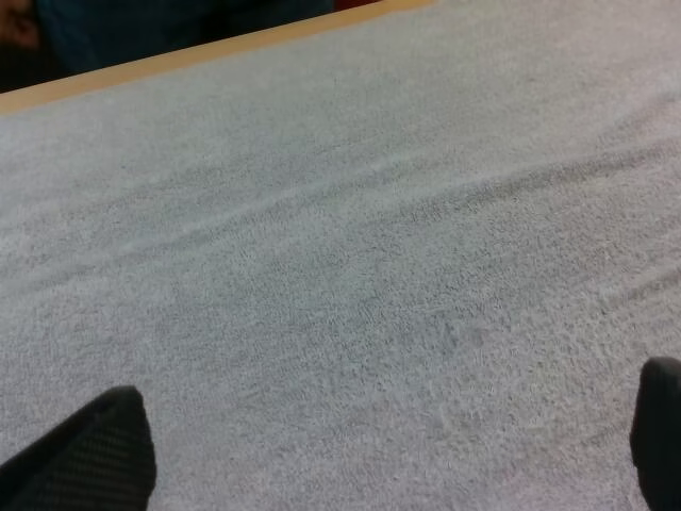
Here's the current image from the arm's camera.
Find which of the spot at (48, 424) and the spot at (497, 272) lies farther from the camera. The spot at (497, 272).
Find the depth of the spot at (577, 471). Write numbers in words. Thirty-four centimetres.
Camera distance of the spot at (163, 100)? Write numbers in words. Sixty-four centimetres.
What depth does the camera see the spot at (179, 159) at? Write numbers in words. Fifty-seven centimetres.
How far off is the spot at (422, 174) from whoever took this picture? Write numbers in words. Fifty-four centimetres.
Camera distance of the spot at (225, 170)? Write numbers in words. Fifty-six centimetres.
